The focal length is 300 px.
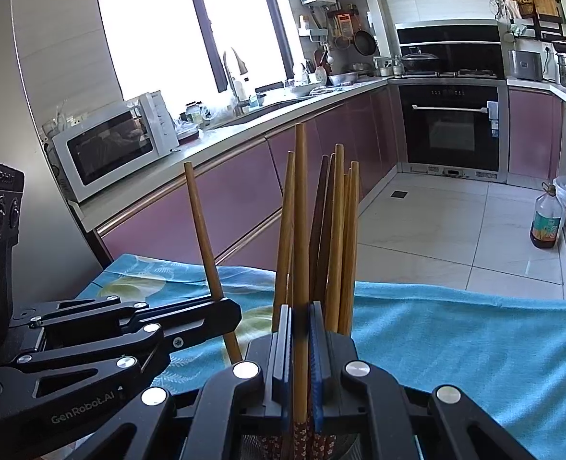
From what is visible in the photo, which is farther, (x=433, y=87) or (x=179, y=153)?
(x=433, y=87)

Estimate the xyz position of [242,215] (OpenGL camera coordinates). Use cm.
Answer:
(-15.1, 5.5, -109.6)

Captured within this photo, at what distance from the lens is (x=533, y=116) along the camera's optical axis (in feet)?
4.294

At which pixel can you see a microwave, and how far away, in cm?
(114,144), 84.3 cm

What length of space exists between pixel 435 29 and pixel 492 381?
2595 mm

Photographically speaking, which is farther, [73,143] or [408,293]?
[73,143]

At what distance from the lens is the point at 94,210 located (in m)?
0.691

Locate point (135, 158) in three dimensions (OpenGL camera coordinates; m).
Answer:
(-0.508, 0.247, -0.902)

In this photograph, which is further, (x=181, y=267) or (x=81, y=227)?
(x=81, y=227)

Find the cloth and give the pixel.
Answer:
(512, 380)

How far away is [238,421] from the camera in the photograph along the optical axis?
0.210ft

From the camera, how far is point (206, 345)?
316mm

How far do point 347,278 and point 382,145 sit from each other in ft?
6.842

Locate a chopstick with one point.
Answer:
[301, 221]

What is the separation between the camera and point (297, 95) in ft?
5.487

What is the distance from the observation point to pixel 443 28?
170.2 centimetres

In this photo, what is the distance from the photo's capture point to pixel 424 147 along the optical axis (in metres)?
2.043

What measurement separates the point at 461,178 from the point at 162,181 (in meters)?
2.070

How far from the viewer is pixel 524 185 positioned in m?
1.600

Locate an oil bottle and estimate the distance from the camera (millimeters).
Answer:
[547,223], 1047 millimeters
